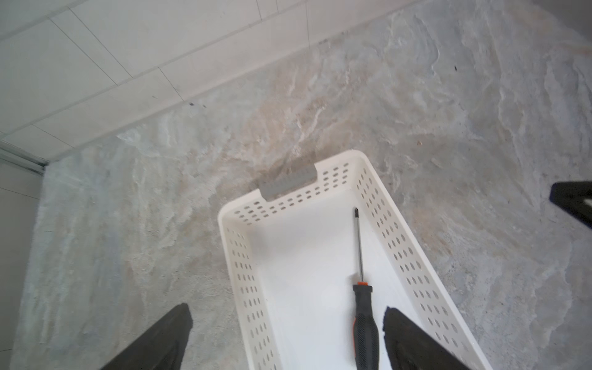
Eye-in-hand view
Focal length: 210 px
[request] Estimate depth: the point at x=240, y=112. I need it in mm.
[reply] Around 438mm.
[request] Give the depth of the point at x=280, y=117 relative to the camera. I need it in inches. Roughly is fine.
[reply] It's about 16in away.
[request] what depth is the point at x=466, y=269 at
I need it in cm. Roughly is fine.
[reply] It's about 27cm away.
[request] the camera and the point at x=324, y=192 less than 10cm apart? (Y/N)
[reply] N.
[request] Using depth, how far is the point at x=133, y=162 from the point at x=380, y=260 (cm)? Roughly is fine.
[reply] Looks like 51cm.
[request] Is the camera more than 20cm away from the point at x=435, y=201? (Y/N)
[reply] Y.
